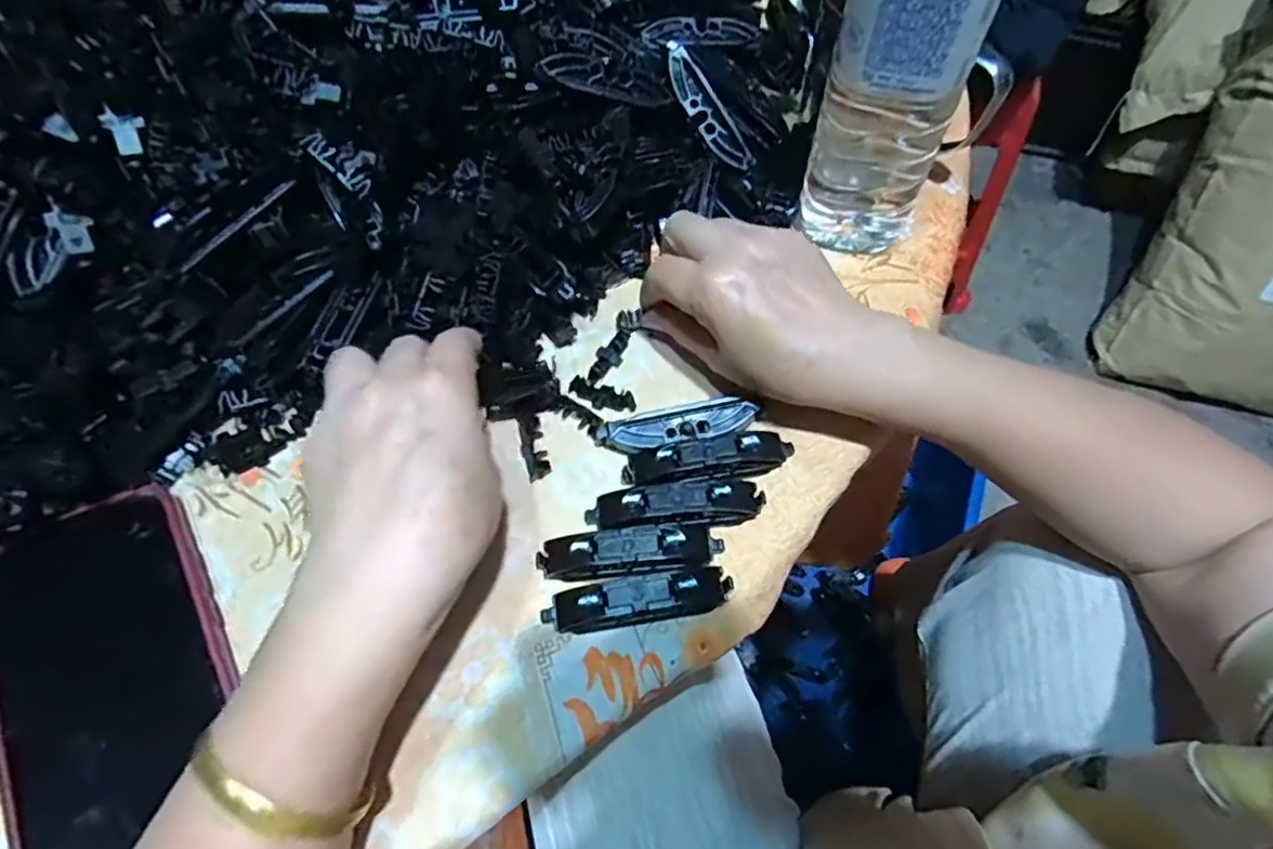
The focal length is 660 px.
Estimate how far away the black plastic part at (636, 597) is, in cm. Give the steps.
Endpoints: (540, 615), (732, 583)
Actual size: about 8.3 cm
Size in the image = sqrt((732 - 540)^2 + (615 - 583)^2) = 195 px
Distance from the camera = focal length * actual size / size in the image = 660 * 8.3 / 195 = 28.1 cm
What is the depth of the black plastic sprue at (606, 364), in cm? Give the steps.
Endpoints: (623, 311), (619, 411)
Actual size: about 5.3 cm
Size in the image = sqrt((623 - 619)^2 + (411 - 311)^2) = 100 px
Distance from the camera = focal length * actual size / size in the image = 660 * 5.3 / 100 = 35.0 cm
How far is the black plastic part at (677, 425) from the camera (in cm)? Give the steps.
Endpoints: (594, 442), (761, 407)
Actual size: about 8.2 cm
Size in the image = sqrt((761 - 594)^2 + (442 - 407)^2) = 171 px
Distance from the camera = focal length * actual size / size in the image = 660 * 8.2 / 171 = 31.6 cm
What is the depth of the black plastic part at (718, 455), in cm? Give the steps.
Endpoints: (625, 466), (794, 453)
Actual size: about 8.0 cm
Size in the image = sqrt((794 - 625)^2 + (466 - 453)^2) = 169 px
Distance from the camera = focal length * actual size / size in the image = 660 * 8.0 / 169 = 31.2 cm
